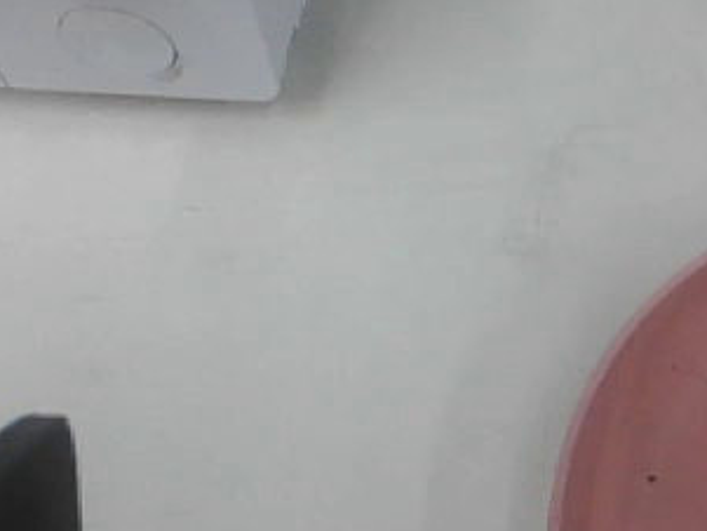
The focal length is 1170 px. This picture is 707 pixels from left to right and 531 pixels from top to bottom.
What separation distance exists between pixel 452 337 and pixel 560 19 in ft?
0.42

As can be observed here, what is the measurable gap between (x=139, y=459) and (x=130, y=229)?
79 millimetres

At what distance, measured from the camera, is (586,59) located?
0.40 metres

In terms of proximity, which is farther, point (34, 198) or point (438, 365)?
point (34, 198)

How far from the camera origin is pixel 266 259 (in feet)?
1.24

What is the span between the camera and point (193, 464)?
34.9 cm

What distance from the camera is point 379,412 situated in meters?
0.35

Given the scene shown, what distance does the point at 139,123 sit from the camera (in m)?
0.41

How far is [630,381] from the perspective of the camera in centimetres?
33.1

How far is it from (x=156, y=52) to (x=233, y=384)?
106mm

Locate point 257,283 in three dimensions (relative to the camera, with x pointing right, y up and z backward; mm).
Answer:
(-30, -5, -374)

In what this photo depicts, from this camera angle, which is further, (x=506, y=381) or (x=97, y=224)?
(x=97, y=224)

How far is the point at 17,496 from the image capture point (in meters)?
0.11

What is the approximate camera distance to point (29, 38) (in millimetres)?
373

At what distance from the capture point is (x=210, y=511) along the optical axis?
34.2cm

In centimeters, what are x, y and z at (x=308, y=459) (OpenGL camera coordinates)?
(-1.3, -5.6, -34.5)

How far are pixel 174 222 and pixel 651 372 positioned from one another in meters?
0.16

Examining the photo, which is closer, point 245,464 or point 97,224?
point 245,464

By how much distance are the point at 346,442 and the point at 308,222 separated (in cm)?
7.6

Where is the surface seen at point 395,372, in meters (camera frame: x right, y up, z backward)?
(0.013, -0.032, -0.354)

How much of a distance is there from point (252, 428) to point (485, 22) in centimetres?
16.5
